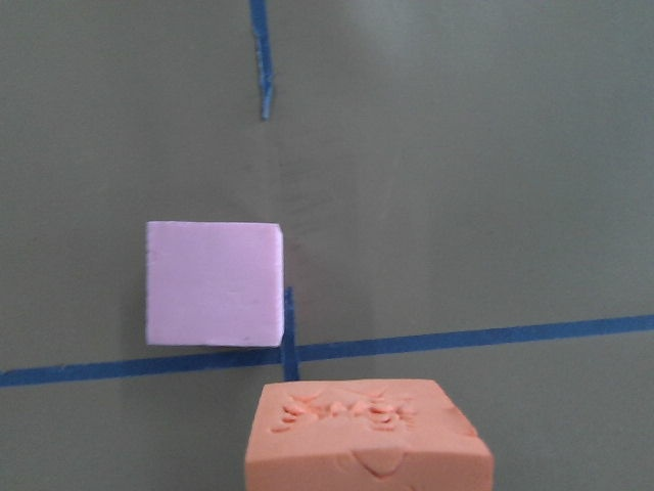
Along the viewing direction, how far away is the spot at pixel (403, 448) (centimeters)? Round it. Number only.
14

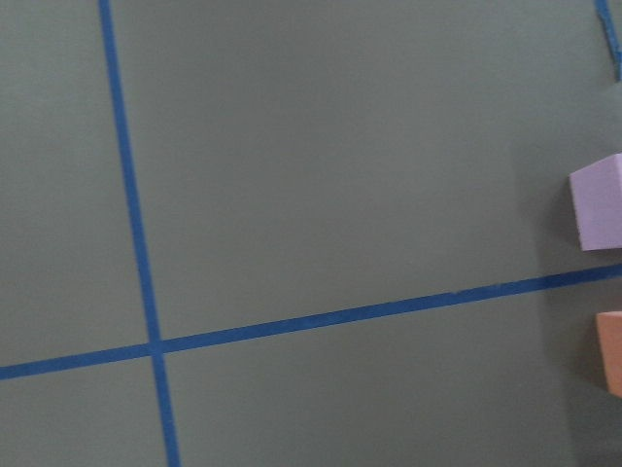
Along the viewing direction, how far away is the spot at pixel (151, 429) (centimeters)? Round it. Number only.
34

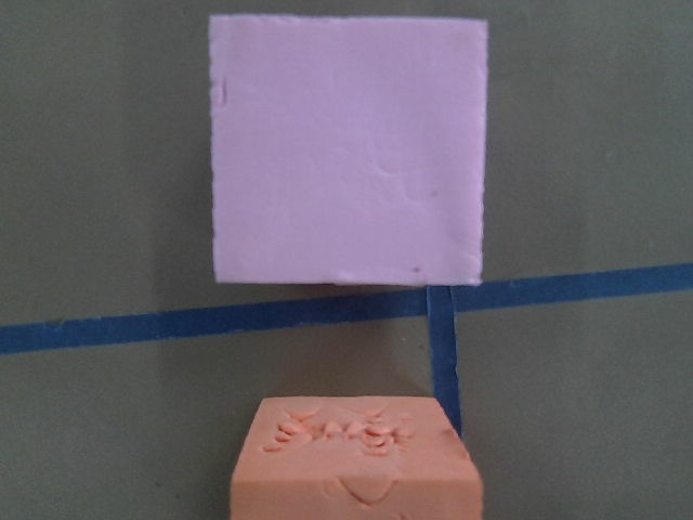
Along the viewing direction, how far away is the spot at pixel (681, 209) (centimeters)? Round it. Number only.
18

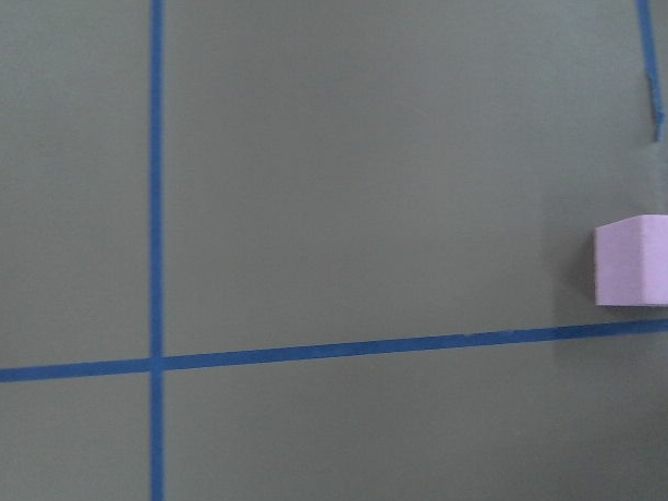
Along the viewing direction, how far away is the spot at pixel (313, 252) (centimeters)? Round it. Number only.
39

